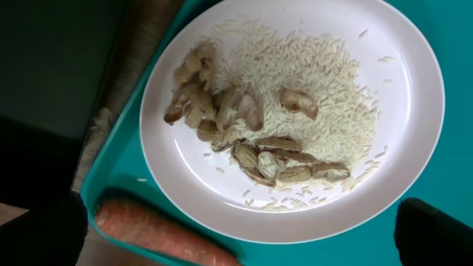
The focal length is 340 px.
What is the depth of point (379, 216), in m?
0.269
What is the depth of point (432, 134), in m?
0.213
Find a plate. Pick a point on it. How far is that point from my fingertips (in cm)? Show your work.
Where the fingertips would meet: at (238, 211), depth ≈ 9.5 cm
Plate: at (314, 7), depth ≈ 18.9 cm
Forward = object depth − fingertip depth = 18.9 − 9.5 = 9.4 cm
Right of the fingertips ≈ 4.1 cm
Down from the fingertips ≈ -8.0 cm
Straight-line distance = √(forward² + right² + down²) = √(9.4² + 4.1² + (-8.0)²) = 13.0 cm
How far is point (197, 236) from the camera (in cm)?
25.9
